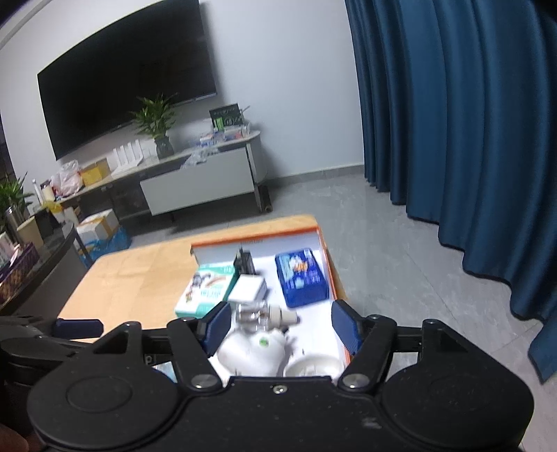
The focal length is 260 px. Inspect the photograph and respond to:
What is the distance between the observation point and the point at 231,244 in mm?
439

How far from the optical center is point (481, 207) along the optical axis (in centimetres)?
68.0

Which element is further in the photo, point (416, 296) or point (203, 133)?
point (203, 133)

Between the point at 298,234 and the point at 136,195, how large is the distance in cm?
138.3

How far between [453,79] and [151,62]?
1.601 meters

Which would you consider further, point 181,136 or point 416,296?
point 181,136

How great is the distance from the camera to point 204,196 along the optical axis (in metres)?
1.290

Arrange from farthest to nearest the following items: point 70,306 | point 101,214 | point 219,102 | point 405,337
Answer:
point 219,102 > point 101,214 > point 70,306 > point 405,337

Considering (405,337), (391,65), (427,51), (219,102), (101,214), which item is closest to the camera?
(405,337)

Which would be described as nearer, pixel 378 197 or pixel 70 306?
pixel 70 306

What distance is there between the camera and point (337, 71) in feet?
4.441

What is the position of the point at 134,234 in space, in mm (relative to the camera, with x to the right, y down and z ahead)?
(-988, -71, 1572)

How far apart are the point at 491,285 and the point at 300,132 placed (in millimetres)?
1413

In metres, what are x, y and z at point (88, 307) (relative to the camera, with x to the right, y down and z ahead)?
(-0.385, 0.126, 0.407)

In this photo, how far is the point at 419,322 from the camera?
69.3cm

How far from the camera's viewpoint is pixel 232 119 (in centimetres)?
142.7

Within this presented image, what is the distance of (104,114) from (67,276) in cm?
125.8

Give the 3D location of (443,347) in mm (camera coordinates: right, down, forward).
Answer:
(57, 36, 73)

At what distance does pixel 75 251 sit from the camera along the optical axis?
0.763 m

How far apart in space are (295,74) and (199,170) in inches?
34.39

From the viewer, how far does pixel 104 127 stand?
133.0 centimetres

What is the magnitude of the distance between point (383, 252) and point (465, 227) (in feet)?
1.210

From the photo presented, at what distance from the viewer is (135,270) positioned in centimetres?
49.5
